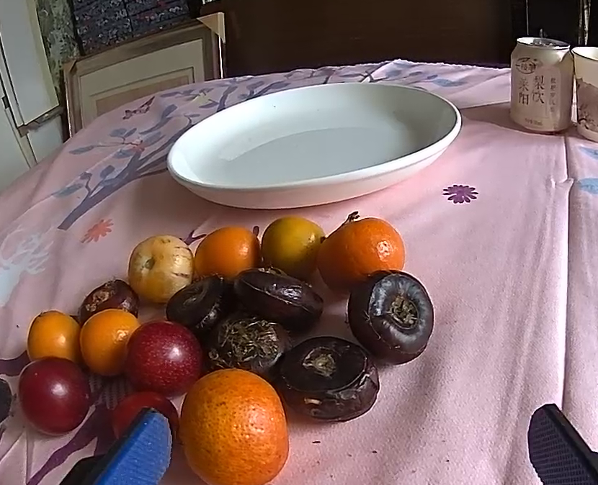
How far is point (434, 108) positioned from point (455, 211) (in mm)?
150

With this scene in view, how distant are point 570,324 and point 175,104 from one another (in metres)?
0.621

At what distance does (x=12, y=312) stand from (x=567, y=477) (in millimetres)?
363

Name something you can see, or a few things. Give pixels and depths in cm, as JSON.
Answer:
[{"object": "fruits", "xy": [241, 327], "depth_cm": 20.6}, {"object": "empty white plate", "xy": [313, 147], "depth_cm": 40.8}]

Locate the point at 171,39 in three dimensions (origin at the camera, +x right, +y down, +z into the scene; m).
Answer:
(-0.408, -0.635, 1.250)

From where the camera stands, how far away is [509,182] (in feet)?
1.024

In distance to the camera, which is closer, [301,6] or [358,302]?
[358,302]

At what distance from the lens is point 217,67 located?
1.245 metres

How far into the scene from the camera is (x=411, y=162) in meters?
0.288

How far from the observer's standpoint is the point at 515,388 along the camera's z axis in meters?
0.168

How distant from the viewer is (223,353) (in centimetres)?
19.8

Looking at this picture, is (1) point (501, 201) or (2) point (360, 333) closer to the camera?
(2) point (360, 333)

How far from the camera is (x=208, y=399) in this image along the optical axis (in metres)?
0.147

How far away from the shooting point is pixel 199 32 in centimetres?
121.6

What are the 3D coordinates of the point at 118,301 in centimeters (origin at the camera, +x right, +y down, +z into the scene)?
(-10.9, 3.3, 25.0)

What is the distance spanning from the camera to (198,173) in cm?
38.6

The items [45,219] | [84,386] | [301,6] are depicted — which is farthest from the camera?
[301,6]

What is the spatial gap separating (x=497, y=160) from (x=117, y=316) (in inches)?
12.15
